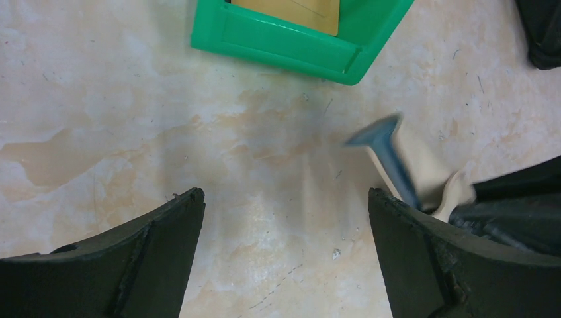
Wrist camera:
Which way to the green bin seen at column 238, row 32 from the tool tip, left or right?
left
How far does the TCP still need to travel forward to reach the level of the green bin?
approximately 77 millimeters
